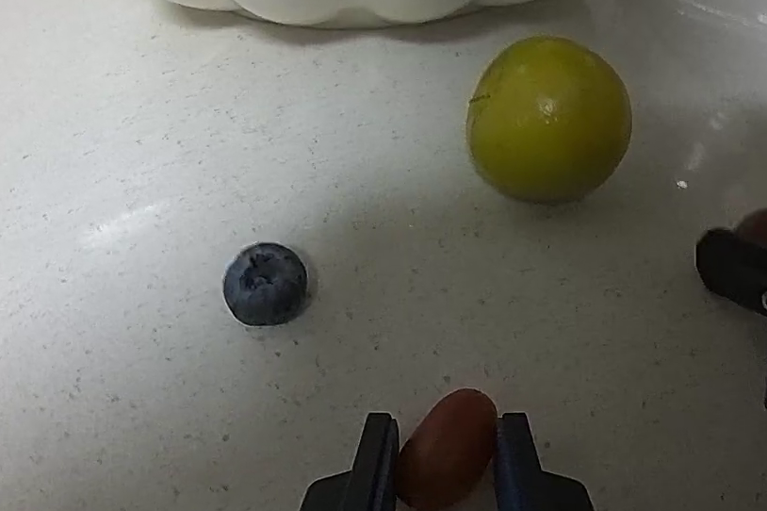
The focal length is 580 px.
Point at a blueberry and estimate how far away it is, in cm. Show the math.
Position in the image: (265, 284)
Edge pixels: (222, 285), (310, 285)
Span in pixels = 310 - 222 = 88 px
Physical span ≈ 2.3 cm
Distance = focal length × physical span / span in pixels = 580 × 2.3 / 88 = 15.2 cm
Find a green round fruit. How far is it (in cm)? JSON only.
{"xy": [547, 120], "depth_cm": 14.5}
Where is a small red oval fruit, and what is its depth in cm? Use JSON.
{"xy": [443, 460], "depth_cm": 11.6}
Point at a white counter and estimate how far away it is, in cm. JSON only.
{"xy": [27, 396], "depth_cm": 12.8}
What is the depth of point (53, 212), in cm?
16.3
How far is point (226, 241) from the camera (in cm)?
16.1
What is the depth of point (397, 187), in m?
0.18
